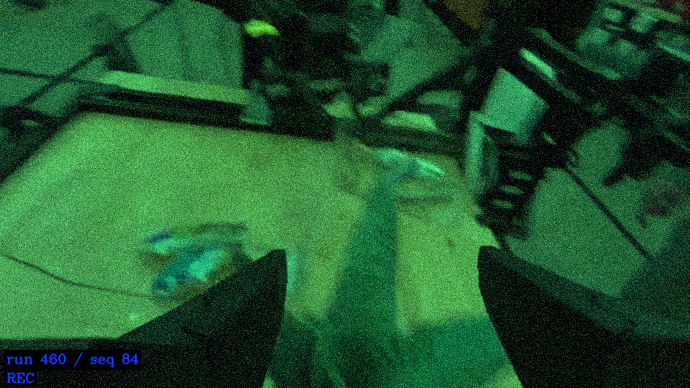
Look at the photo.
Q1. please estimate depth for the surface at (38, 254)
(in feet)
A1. 1.3

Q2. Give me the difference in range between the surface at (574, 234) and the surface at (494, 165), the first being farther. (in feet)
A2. 4.4

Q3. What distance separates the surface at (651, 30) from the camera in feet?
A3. 9.7

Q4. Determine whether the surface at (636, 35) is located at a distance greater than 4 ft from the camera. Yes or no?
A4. yes

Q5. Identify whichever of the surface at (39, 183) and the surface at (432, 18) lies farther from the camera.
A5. surface at (432, 18)

